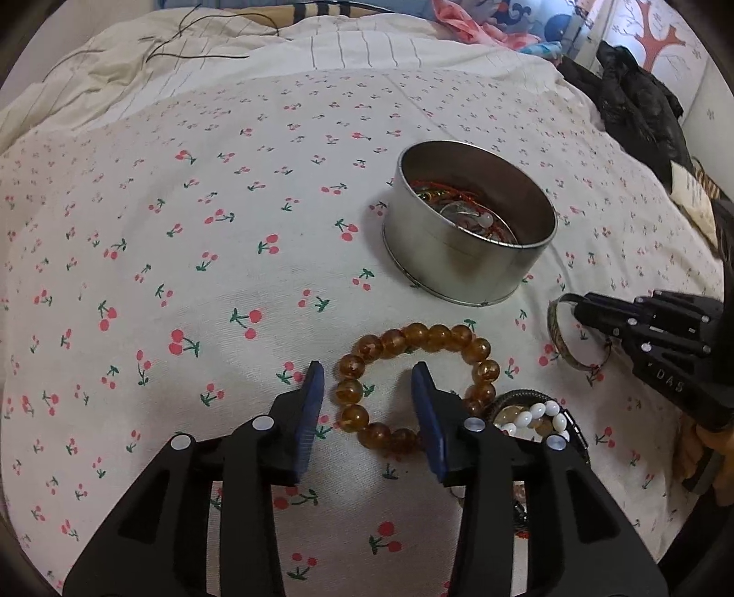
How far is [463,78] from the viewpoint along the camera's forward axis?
35.5 centimetres

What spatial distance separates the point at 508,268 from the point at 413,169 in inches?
3.15

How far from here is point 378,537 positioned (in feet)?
0.268

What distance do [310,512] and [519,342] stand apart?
0.438 feet

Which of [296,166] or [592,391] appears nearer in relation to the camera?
[592,391]

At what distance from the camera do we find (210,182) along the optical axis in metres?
0.165

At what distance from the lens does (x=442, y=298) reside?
14.5 centimetres

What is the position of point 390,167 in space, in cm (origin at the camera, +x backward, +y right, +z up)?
(-20.4, 2.0, 10.3)

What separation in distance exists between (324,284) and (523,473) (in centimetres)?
11.5

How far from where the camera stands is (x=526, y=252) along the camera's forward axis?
11.5 cm

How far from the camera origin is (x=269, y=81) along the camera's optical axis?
27.9 cm

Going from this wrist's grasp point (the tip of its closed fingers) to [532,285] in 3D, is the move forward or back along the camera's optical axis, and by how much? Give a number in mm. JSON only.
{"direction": "forward", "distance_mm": 28}

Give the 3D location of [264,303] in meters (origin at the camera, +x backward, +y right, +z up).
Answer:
(-0.126, -0.047, -0.002)

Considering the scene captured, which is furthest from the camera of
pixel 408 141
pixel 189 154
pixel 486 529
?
pixel 408 141

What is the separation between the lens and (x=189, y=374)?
0.355 ft

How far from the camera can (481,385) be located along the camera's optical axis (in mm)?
123

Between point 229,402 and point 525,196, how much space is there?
0.665 ft

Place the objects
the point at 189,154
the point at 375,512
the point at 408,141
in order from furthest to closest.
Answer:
the point at 408,141 → the point at 189,154 → the point at 375,512

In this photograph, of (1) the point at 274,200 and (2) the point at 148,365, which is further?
(1) the point at 274,200

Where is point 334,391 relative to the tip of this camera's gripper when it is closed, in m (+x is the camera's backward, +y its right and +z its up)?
(0.017, -0.013, -0.003)

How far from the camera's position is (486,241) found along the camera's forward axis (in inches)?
4.35

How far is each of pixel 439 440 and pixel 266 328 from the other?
8.5 centimetres

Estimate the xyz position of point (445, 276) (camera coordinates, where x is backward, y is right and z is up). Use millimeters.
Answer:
(-137, 40, 12)

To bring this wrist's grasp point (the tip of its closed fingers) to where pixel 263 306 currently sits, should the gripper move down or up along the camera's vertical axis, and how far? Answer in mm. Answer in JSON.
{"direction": "up", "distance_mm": 32}

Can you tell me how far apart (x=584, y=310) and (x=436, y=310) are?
0.359 ft

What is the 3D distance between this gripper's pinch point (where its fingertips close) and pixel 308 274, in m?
0.055
